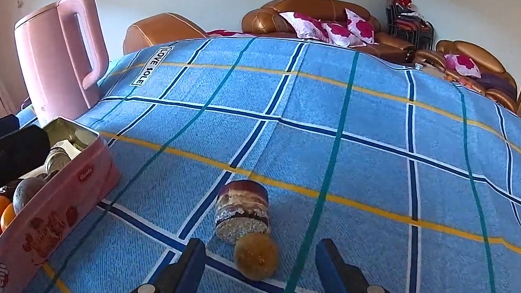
Would the blue checked cloth at pixel (391, 161) be left of centre in a horizontally flipped copy of this image? -> Yes.
Is the blue checked cloth at pixel (391, 161)'s pixel x-coordinate less than half the image width? -> No.
Suppose I mirror this picture across its horizontal axis. Would the pink kettle at pixel (66, 100) then appear on the right or left? -> Left.
In a horizontally mirrored copy of this shot, the pink kettle at pixel (66, 100) sits on which side of the small round brown fruit at pixel (255, 249), left or right? -> Right.
If you cropped rows off the bottom of the photo one at a time, which of the small round brown fruit at pixel (255, 249) or the pink kettle at pixel (66, 100) would disappear first? -> The small round brown fruit.
Suppose you list the objects from nearest to farthest relative to the camera. Is the pink kettle at pixel (66, 100) listed later than the small round brown fruit at pixel (255, 249)? -> Yes.
